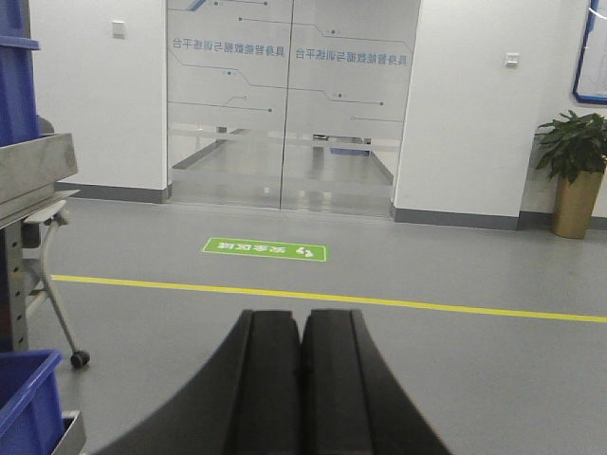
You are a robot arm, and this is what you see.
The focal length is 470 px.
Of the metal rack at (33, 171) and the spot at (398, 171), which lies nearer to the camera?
The metal rack at (33, 171).

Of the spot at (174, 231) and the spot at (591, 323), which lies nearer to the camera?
The spot at (591, 323).

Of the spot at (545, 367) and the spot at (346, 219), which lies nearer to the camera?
The spot at (545, 367).

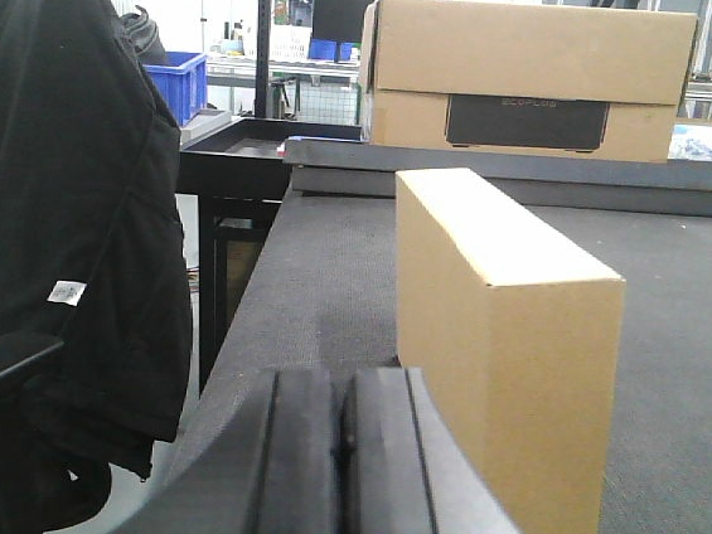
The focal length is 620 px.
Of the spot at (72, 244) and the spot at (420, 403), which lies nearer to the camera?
The spot at (420, 403).

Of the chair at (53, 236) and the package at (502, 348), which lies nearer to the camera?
The package.

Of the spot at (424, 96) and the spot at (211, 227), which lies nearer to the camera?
The spot at (424, 96).

